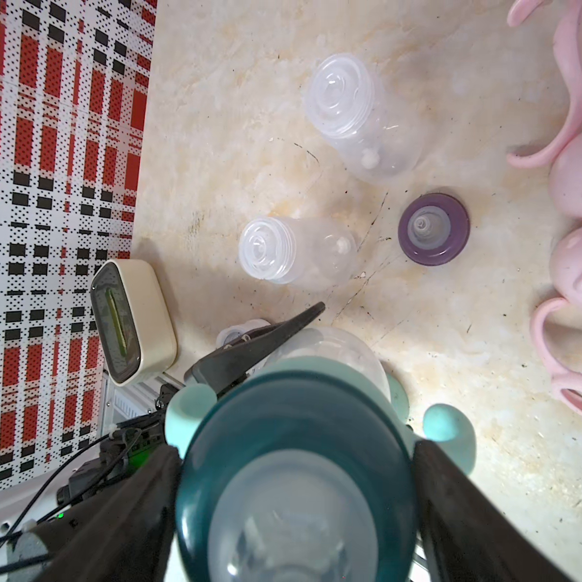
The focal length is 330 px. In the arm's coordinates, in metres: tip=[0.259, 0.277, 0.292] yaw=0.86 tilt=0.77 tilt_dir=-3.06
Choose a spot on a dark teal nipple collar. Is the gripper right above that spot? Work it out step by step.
Dark teal nipple collar: at (298, 428)
Where the gripper would land: (455, 352)
Error right in the picture ≈ 0.010 m (as if seen from straight overhead; perspective puts the point's pixel left of the landing spot)
Error up in the picture ≈ 0.018 m (as if seen from straight overhead; perspective puts the point's pixel below the landing spot)
Picture right, in the arm's axes = (cos(yaw), sin(yaw)) = (cos(0.86), sin(0.86)) = (0.652, 0.758)
Picture up, in the arm's axes = (-sin(yaw), cos(yaw)) = (-0.758, 0.652)
Move = error right × picture right + error up × picture up = 0.010 × (0.652, 0.758) + 0.018 × (-0.758, 0.652) = (-0.007, 0.019) m
New position = tip + move = (0.259, 0.277) + (-0.007, 0.019) = (0.252, 0.296) m
Length of the move = √((-0.007)² + 0.019²) = 0.02025 m
Lined up (within 0.02 m)? 0.02025 ≥ 0.02, so no
